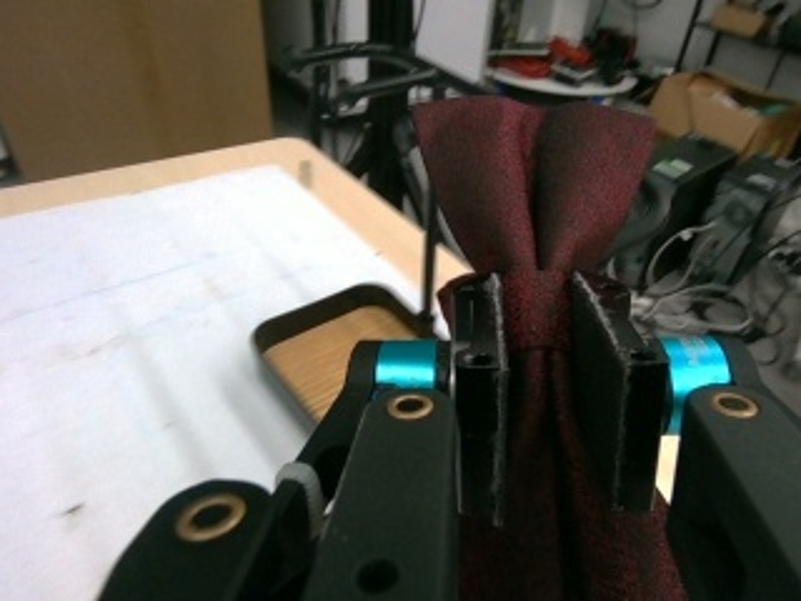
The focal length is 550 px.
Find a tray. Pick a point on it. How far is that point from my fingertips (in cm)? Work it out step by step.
Where the fingertips would meet: at (523, 331), depth ~ 11.2 cm
Tray: at (329, 351), depth ~ 35.5 cm
Forward = object depth - fingertip depth = 35.5 - 11.2 = 24.3 cm
Right of the fingertips ~ -10.7 cm
Down from the fingertips ~ 2.7 cm
Distance = sqrt(forward**2 + right**2 + down**2) = sqrt(24.3**2 + (-10.7)**2 + 2.7**2) = 26.7 cm
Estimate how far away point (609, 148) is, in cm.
11.7
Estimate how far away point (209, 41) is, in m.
1.66
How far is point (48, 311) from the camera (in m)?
0.36
